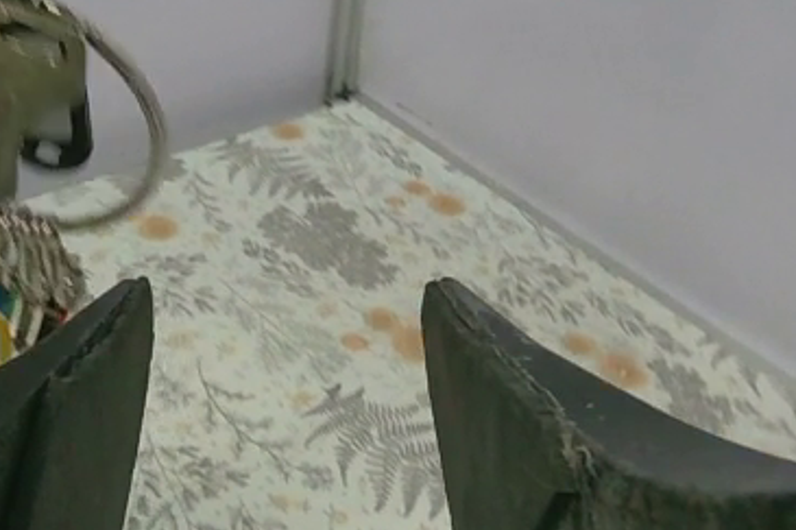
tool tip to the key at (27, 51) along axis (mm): 52
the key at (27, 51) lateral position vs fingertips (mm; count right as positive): -54
